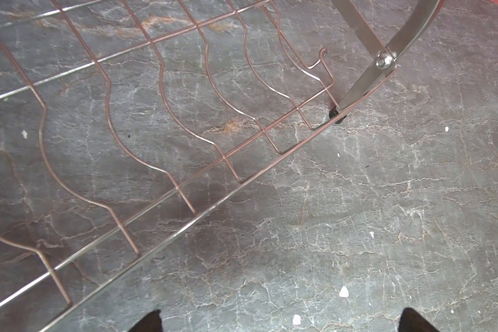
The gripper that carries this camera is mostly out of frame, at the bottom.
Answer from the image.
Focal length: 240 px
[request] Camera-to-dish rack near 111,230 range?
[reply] roughly 16.4 centimetres
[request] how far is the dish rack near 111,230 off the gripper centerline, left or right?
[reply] 11.4 centimetres left
